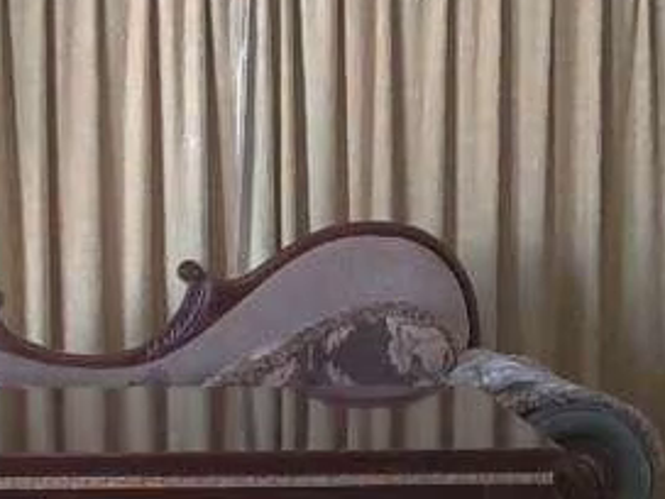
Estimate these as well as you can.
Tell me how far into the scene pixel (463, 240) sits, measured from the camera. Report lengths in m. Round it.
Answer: 3.3
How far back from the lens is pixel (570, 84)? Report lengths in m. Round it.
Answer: 3.4
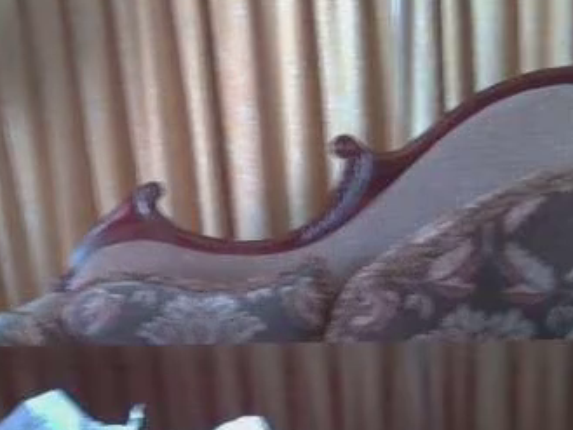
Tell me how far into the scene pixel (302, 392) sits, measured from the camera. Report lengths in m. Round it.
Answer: 0.6
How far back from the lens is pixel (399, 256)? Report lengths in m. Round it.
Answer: 1.6
